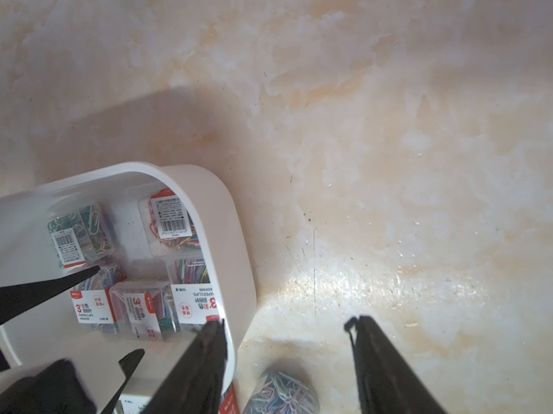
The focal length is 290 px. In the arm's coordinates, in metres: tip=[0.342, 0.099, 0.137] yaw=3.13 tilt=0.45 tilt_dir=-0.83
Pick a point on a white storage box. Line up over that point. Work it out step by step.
White storage box: pixel (14, 253)
Spot straight below the gripper: (342, 227)
Gap right in the image ≈ -0.311 m
Gap up in the image ≈ -0.045 m
Image right, in the arm's axes = (cos(yaw), sin(yaw)) = (cos(3.13), sin(3.13)) = (-1.000, 0.012)
Image up, in the arm's axes = (-sin(yaw), cos(yaw)) = (-0.012, -1.000)
Move = gap right × image right + gap up × image up = -0.311 × (-1.000, 0.012) + (-0.045) × (-0.012, -1.000) = (0.312, 0.041) m
Goal = tip + move = (0.342, 0.099) + (0.312, 0.041) = (0.654, 0.140) m
Distance to move = √(0.312² + 0.041²) = 0.315 m
Lined up before the move (within 0.02 m)? 0.315 ≥ 0.02, so no
